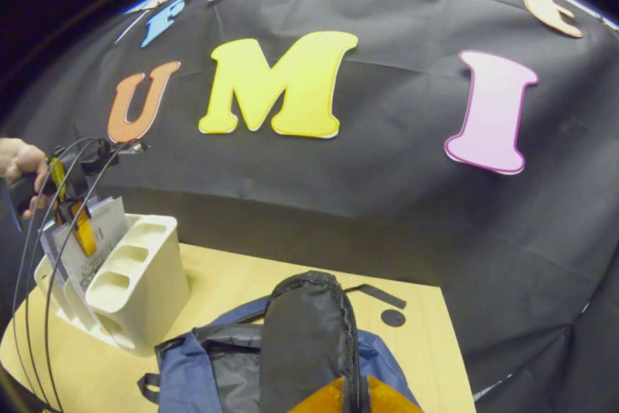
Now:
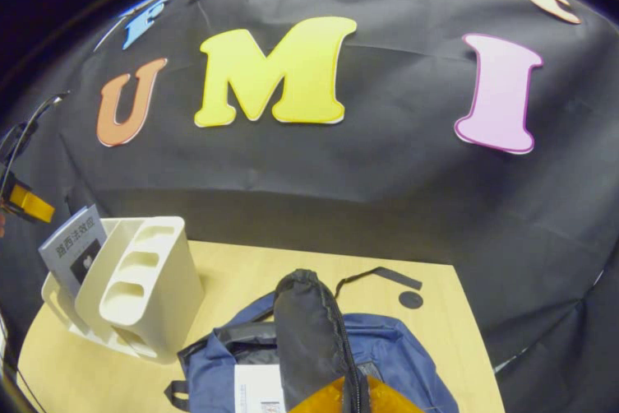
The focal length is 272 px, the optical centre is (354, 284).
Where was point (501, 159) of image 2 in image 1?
[490, 179]
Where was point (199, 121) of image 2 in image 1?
[202, 127]
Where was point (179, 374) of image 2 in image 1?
[154, 367]
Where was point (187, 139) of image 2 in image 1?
[190, 144]
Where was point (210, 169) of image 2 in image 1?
[208, 175]
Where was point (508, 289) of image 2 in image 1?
[494, 312]
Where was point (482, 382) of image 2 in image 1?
[460, 408]
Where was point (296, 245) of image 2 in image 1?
[283, 256]
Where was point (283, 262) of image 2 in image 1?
[270, 272]
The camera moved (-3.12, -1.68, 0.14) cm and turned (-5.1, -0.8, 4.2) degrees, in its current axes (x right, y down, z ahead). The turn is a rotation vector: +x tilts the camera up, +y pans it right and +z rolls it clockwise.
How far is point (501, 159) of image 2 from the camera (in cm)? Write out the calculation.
In image 1: (490, 179)
Lens distortion: too large to triangulate
Depth by eye ≈ 45.0 cm
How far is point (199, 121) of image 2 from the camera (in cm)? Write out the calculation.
In image 1: (202, 127)
Lens distortion: too large to triangulate
Depth by eye ≈ 44.5 cm
